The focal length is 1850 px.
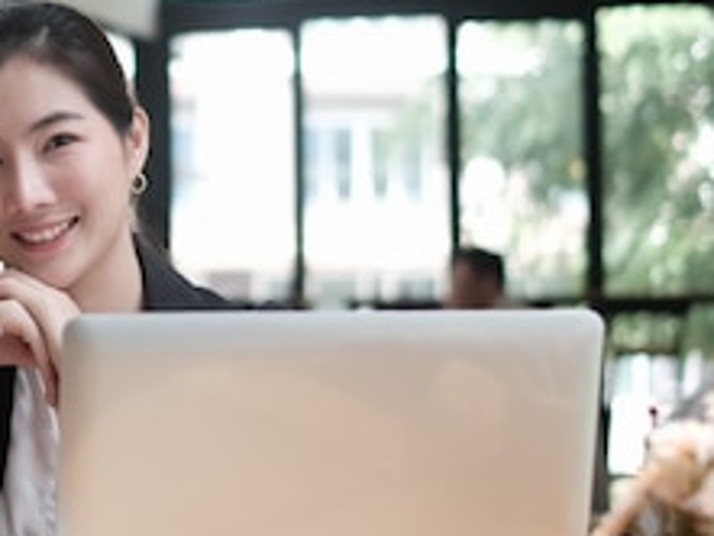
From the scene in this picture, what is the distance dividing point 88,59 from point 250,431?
2.67ft

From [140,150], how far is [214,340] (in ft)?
2.82

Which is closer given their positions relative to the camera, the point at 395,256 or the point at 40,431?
the point at 40,431

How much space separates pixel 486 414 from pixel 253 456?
0.18 m

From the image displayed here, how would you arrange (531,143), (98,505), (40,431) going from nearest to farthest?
(98,505)
(40,431)
(531,143)

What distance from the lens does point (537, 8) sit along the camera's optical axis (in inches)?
410

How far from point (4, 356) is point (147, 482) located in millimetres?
466

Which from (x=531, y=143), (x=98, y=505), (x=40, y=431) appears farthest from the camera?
(x=531, y=143)

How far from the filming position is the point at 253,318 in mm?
1387

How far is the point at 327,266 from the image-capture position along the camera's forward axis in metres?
10.6

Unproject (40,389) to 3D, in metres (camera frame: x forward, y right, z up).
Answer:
(1.97, -0.34, -0.13)

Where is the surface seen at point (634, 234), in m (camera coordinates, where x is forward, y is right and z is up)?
(10.18, 1.50, 0.18)

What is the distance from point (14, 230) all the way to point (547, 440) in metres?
0.76

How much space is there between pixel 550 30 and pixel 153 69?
91.4 inches

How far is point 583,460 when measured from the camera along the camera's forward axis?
1436 mm

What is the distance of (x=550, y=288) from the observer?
1025cm

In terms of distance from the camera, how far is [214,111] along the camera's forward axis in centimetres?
1087

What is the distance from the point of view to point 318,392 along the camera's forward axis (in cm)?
139

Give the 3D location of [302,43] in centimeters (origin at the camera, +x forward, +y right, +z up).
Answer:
(1071, -32, 130)

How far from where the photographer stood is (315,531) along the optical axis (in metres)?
1.42

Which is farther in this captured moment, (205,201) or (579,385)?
(205,201)

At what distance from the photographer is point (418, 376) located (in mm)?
1401

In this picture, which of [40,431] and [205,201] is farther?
[205,201]
